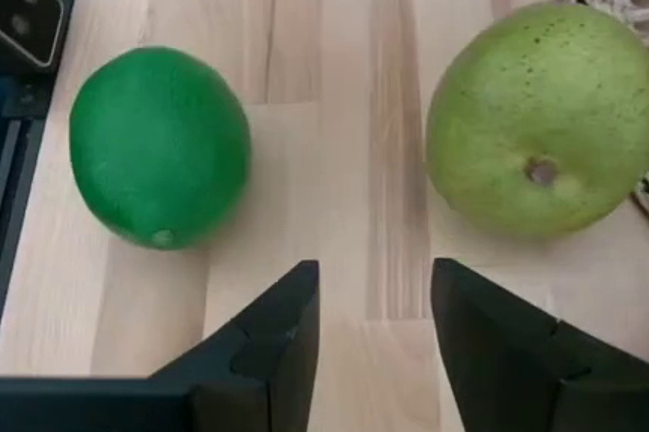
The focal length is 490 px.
> Wedging a spacer between the pear at 544,117 and the lime at 161,147, should it be placed just right or left of the pear at 544,117 in the image?
left
> Placing a thin print of this photo face down on a lightbox and looking down through the paper, which side would the pear at 544,117 appear on: right or left?
left
